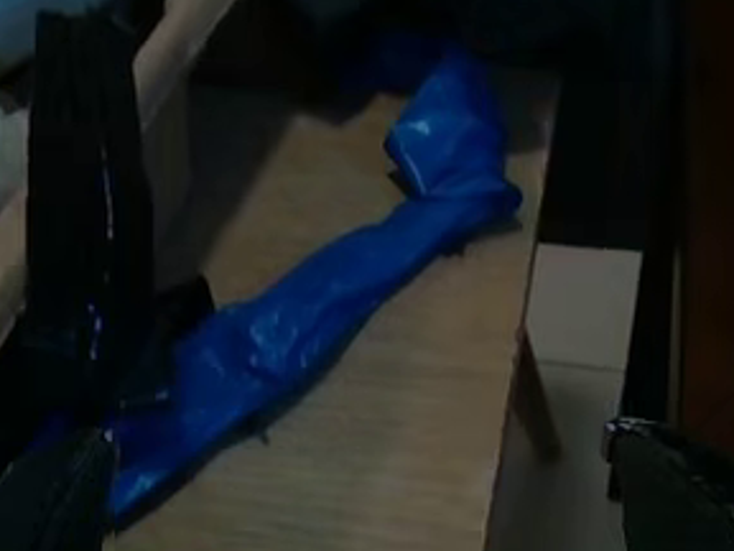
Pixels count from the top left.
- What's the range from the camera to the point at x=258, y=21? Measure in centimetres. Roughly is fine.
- Roughly 24 cm from the viewpoint.
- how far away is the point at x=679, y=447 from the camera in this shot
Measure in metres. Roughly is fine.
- It's 0.10 m away.
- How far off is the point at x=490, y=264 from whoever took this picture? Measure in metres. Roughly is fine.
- Estimated at 0.20 m.
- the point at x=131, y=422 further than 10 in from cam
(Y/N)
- N.
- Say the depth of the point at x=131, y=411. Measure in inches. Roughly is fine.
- It's 6 in away.
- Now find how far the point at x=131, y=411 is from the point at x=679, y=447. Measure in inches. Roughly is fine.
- It comes to 3 in.
